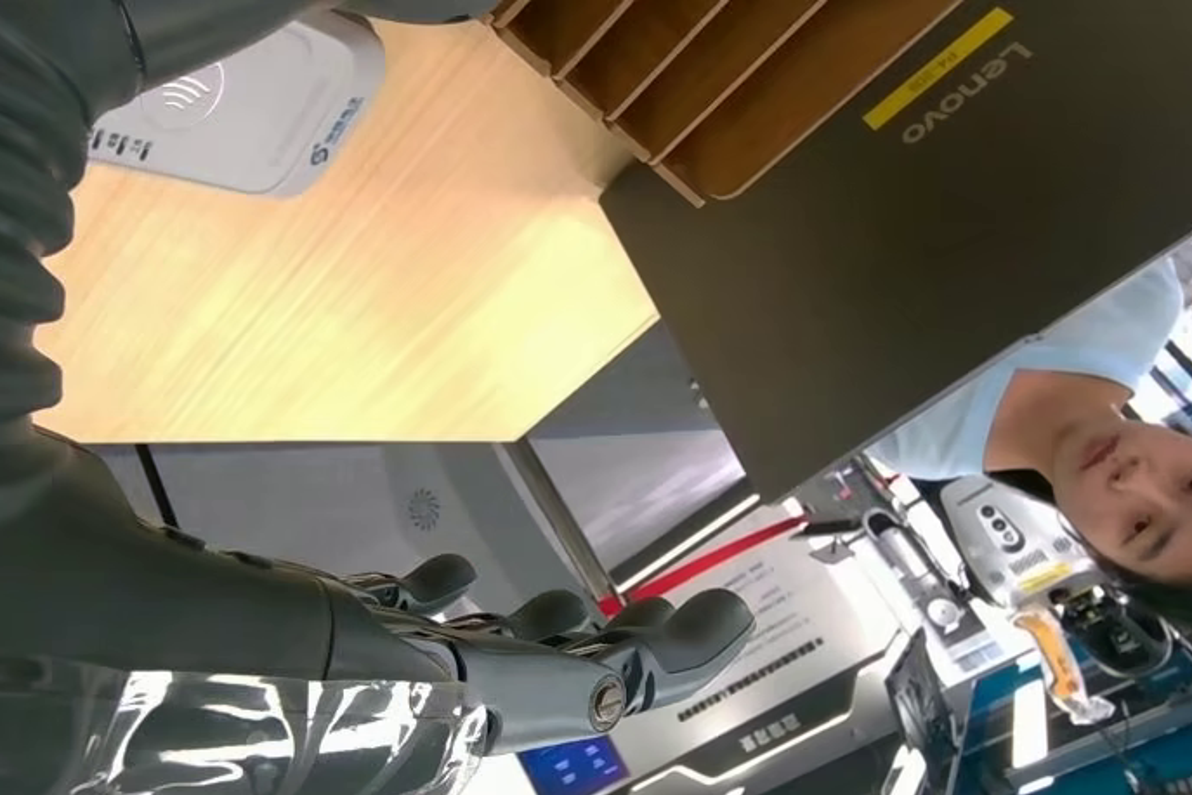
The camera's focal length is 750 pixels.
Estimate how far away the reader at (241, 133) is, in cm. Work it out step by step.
Real span ≈ 9.6 cm
Edges: (157, 175), (384, 64)
Apparent span = √((384 − 157)² + (175 − 64)²) = 253 px
Distance = focal length × real span ÷ apparent span = 750 × 9.6 ÷ 253 = 28.5 cm
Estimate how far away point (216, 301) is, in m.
0.39
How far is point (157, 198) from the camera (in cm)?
32.1
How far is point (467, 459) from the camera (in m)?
1.68
